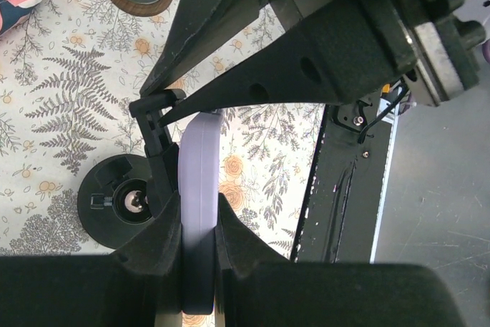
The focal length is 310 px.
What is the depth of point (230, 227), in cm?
9.7
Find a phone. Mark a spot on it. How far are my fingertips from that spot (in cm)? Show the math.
Where the fingertips would meet: at (199, 197), depth ≈ 14.9 cm
Phone: at (199, 156), depth ≈ 10.0 cm
Ahead = object depth - fingertip depth = 10.0 - 14.9 = -4.9 cm
Right of the fingertips ≈ 0.1 cm
Down from the fingertips ≈ -1.9 cm
Distance = √(ahead² + right² + down²) = √((-4.9)² + 0.1² + (-1.9)²) = 5.3 cm
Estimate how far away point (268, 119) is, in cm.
43.9
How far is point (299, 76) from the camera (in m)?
0.083
